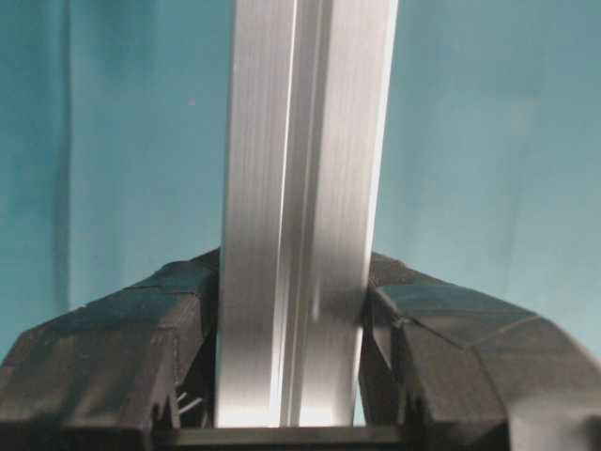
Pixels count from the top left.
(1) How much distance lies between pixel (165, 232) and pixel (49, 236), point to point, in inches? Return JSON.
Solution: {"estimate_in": 3.2}
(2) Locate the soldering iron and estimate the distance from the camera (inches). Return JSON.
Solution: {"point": null, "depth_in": null}
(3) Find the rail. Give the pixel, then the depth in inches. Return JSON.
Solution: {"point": [300, 188], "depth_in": 4.6}
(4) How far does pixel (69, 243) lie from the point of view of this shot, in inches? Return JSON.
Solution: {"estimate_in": 16.5}
